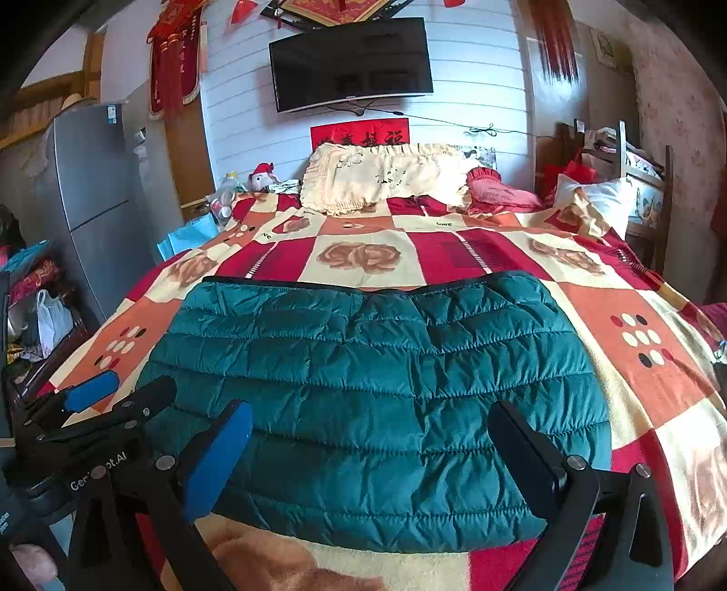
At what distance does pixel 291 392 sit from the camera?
0.19 meters

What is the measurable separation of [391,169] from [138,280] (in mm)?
1632

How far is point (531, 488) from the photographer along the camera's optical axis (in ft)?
0.21

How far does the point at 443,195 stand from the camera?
1093mm

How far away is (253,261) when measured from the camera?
678mm

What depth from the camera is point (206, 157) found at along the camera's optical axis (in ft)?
4.13

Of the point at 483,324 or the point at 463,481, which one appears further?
the point at 483,324

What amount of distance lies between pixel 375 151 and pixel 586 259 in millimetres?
1050

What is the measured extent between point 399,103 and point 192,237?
1141 millimetres

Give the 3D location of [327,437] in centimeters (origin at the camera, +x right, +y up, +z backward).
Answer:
(-2.5, -7.4, -17.0)

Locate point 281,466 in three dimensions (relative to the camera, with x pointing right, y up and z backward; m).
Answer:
(-0.055, -0.094, -0.159)

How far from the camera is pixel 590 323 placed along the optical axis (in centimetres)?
35.2

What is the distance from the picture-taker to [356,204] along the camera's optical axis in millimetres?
1131

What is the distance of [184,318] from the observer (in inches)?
11.27

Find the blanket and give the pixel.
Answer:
(636, 409)

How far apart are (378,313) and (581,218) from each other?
87.1 centimetres

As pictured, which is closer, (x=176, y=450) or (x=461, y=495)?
(x=461, y=495)

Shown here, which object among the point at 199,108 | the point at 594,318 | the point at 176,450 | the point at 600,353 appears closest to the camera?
the point at 176,450
